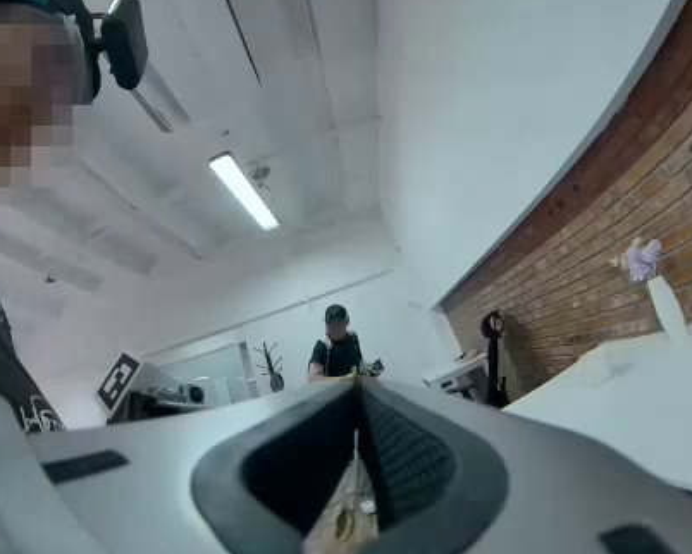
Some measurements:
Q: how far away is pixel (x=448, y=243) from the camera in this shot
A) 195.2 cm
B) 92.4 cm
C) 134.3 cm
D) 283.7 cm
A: A
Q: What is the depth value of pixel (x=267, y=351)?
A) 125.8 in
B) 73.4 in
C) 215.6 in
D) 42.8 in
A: A
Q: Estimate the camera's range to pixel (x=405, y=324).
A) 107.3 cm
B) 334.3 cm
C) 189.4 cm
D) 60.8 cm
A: B
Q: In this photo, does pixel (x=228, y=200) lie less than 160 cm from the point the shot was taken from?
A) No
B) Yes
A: A
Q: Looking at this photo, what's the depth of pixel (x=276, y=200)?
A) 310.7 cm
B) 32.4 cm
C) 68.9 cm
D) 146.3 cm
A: A
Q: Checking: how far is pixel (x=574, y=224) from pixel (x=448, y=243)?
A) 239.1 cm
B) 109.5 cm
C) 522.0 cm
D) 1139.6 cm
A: B
